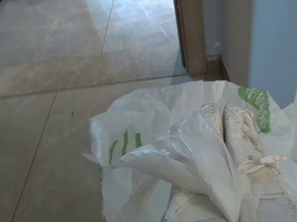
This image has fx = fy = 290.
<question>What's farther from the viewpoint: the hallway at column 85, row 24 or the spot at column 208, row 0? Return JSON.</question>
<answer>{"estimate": "hallway at column 85, row 24"}</answer>
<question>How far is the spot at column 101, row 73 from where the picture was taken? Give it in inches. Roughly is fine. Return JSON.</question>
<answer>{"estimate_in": 52}</answer>
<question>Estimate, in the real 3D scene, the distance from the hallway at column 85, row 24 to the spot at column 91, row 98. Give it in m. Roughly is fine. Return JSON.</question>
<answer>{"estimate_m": 0.65}</answer>
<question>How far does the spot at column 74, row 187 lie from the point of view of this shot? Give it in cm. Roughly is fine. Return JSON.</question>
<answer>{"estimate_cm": 91}</answer>
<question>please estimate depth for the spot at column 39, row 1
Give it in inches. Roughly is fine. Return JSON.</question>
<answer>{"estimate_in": 81}</answer>
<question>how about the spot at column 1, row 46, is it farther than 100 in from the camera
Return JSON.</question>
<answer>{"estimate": false}</answer>
